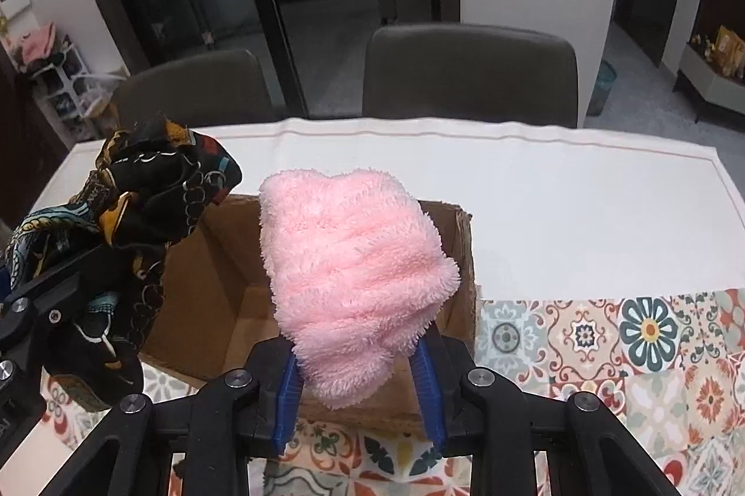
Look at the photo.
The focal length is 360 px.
gripper aperture needed for the pink fluffy cloth near column 357, row 266? Roughly is fine. Reply in plain English. -> I'd put it at 5 cm.
Work out how far the pink fluffy cloth near column 357, row 266 is from the camera's viewpoint. Roughly is fine. Reply in plain English. -> About 10 cm.
